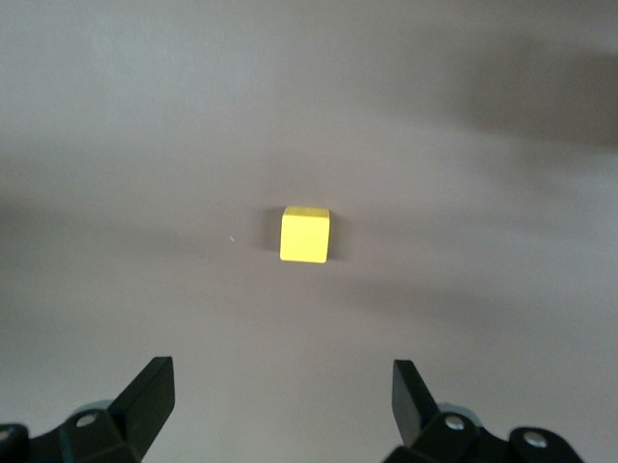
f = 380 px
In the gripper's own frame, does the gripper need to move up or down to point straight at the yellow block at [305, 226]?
Up.

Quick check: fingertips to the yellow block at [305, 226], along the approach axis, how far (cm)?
Roughly 23.2 centimeters.

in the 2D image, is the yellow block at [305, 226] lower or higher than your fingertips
Higher.

